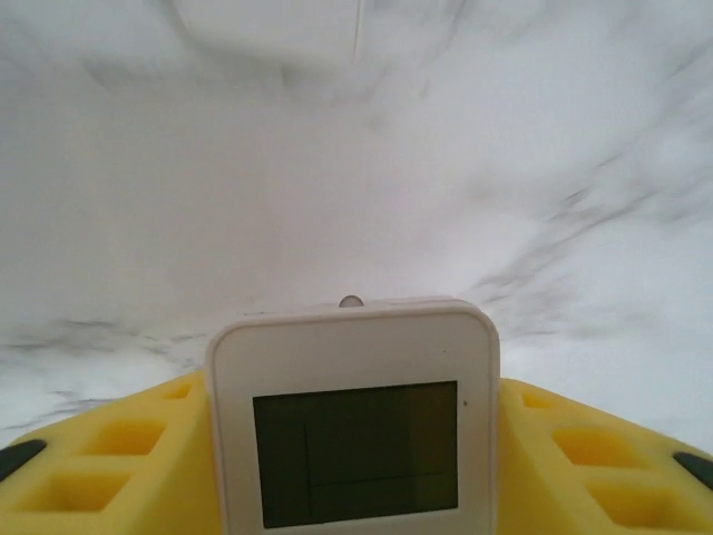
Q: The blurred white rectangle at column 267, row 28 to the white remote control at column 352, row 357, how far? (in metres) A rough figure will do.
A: 0.12 m.
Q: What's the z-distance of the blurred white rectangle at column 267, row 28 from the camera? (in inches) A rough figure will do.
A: 6 in.
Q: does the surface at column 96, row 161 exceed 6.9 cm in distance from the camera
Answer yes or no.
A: Yes.
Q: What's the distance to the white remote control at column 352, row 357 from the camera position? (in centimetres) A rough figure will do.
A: 8 cm.
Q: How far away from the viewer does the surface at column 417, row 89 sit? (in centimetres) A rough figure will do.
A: 16 cm.
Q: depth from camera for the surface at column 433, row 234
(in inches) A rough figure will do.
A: 7 in.
